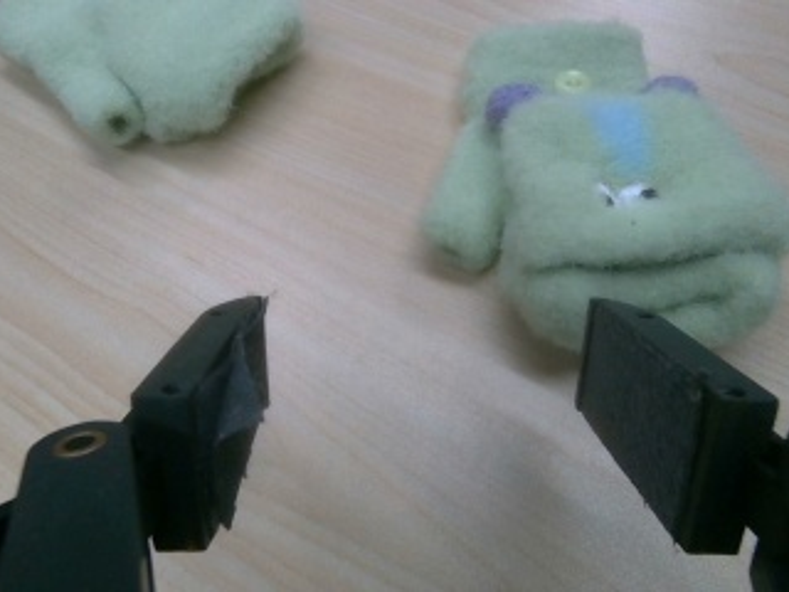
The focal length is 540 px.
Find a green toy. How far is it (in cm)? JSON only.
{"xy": [605, 191], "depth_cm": 13.1}
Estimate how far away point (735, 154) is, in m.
0.132
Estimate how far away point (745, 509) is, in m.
0.067
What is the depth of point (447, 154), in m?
0.170
